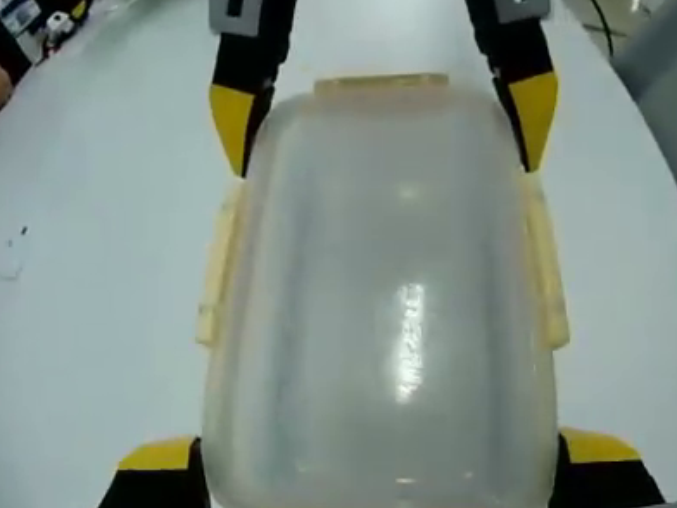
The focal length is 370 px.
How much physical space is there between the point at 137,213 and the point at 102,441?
0.540 ft

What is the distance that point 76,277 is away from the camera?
0.238m

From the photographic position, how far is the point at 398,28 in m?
0.297

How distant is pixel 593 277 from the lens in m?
0.167

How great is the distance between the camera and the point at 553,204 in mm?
191

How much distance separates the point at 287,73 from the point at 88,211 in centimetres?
21.0

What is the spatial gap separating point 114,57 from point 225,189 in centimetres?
41.1

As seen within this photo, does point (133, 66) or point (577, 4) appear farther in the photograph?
point (577, 4)

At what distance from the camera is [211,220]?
9.06 inches

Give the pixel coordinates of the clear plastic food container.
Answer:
(385, 320)

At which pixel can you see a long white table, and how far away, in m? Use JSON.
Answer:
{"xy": [73, 251], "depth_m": 0.251}

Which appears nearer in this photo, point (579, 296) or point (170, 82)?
point (579, 296)

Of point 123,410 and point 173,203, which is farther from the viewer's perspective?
point 173,203

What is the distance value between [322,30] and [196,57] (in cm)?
14.3

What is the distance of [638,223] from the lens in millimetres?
174

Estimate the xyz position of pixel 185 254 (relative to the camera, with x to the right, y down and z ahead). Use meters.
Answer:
(-0.099, 0.000, 0.222)

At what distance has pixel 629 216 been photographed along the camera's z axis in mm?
177

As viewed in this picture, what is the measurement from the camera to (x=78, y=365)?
0.204m

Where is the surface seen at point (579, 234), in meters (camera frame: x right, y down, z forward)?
(0.138, -0.013, 0.179)
